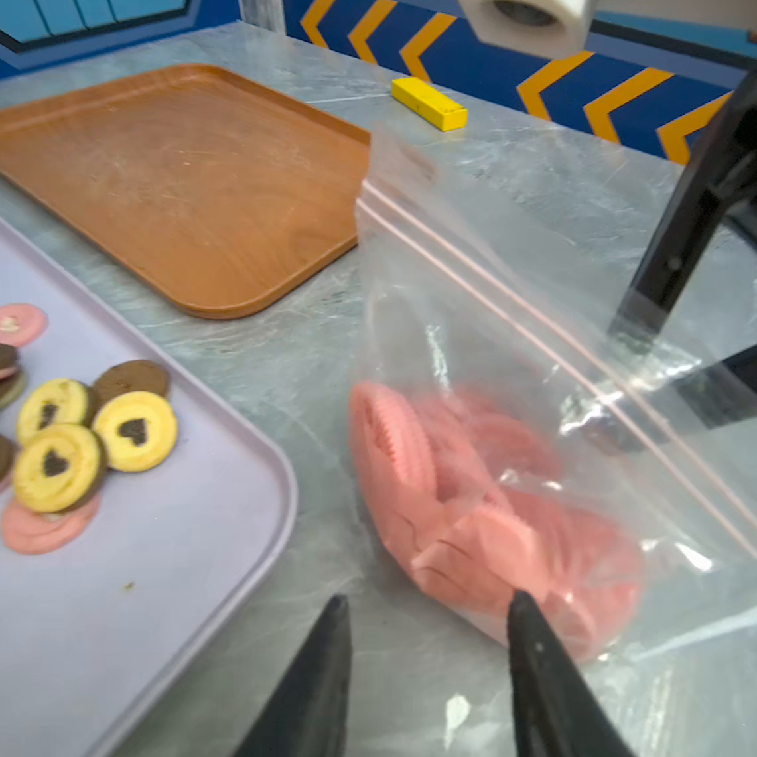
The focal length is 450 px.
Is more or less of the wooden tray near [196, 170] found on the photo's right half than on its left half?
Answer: Less
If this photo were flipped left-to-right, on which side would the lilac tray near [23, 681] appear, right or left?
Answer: Right
